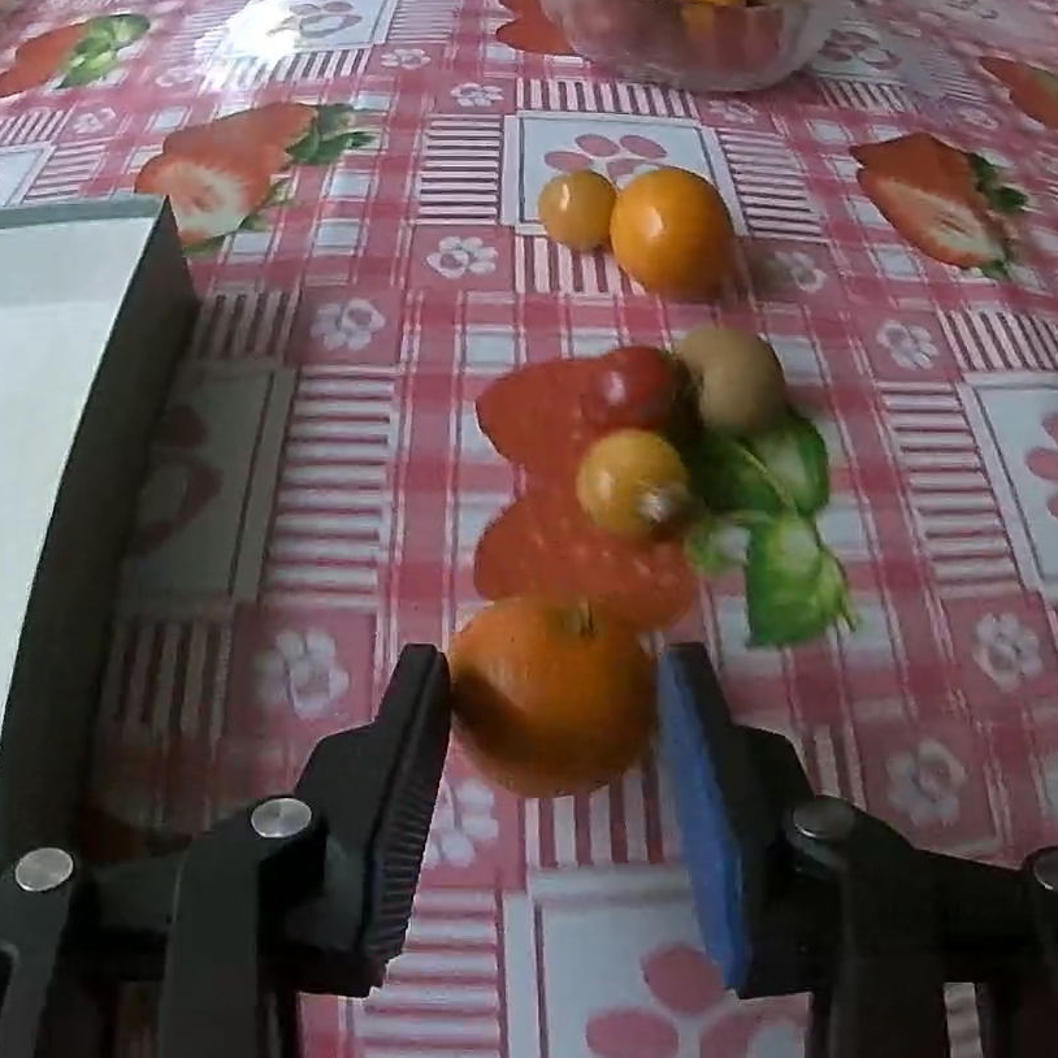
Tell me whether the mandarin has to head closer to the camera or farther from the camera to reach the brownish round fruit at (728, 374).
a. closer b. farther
b. farther
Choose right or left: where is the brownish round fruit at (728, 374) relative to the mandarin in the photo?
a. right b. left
a. right
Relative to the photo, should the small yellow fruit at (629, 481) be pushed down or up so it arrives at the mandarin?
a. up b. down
b. down
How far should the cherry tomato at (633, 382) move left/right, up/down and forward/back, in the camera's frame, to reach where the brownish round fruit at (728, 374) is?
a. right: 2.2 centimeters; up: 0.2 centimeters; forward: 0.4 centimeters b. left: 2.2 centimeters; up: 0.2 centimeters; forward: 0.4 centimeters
a. right: 2.2 centimeters; up: 0.2 centimeters; forward: 0.4 centimeters
